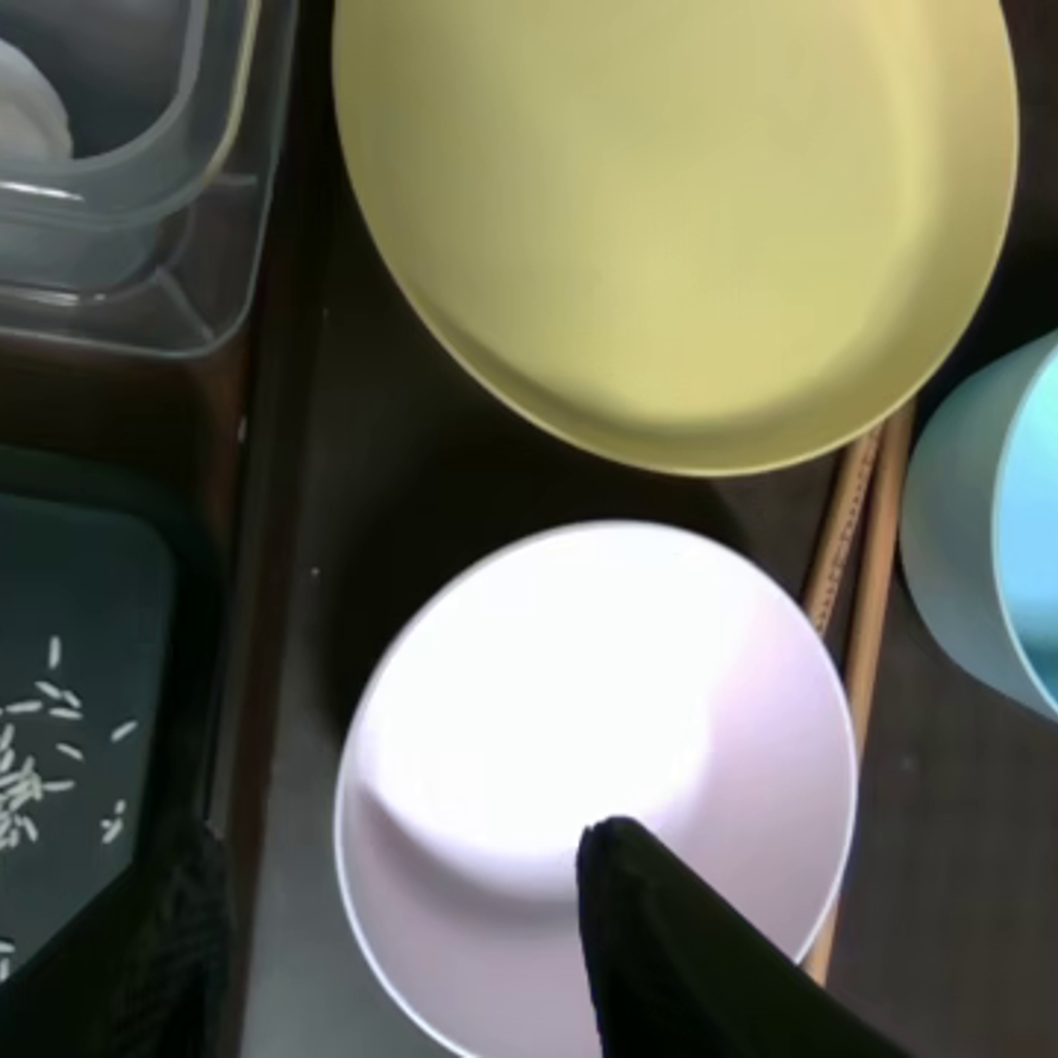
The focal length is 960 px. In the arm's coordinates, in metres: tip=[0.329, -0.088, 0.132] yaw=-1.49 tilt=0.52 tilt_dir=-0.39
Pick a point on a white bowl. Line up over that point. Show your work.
White bowl: pixel (609, 686)
Spot straight below the gripper: (248, 673)
Offset right in the picture ≈ 0.092 m
Offset up in the picture ≈ -0.005 m
Picture right, in the arm's axes = (cos(yaw), sin(yaw)) = (cos(-1.49), sin(-1.49)) = (0.081, -0.997)
Picture up, in the arm's axes = (-sin(yaw), cos(yaw)) = (0.997, 0.081)
Move = offset right × picture right + offset up × picture up = 0.092 × (0.081, -0.997) + (-0.005) × (0.997, 0.081) = (0.002, -0.092) m
New position = tip + move = (0.329, -0.088) + (0.002, -0.092) = (0.331, -0.180) m
Distance to move = √(0.002² + (-0.092)²) = 0.092 m
Lined up already (within 0.02 m)? 0.092 ≥ 0.02, so no
